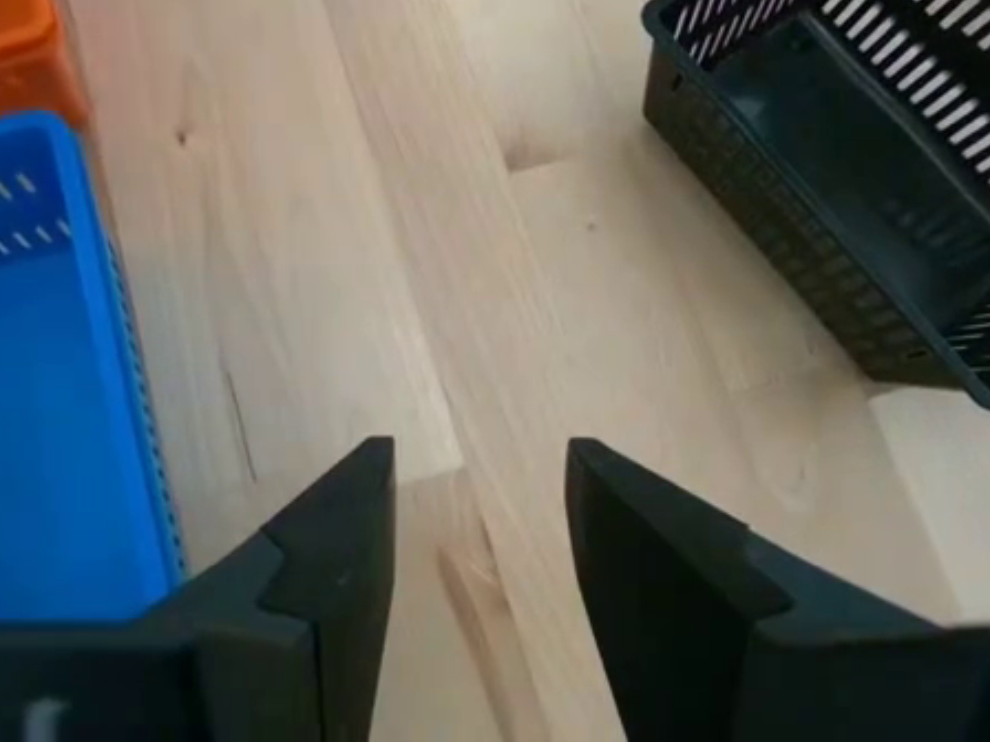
depth at the black basket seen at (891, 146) (cm)	27
sideways alignment to the black basket (cm)	right: 17
Camera frame vertical offset sign from the tool axis for the black basket	up
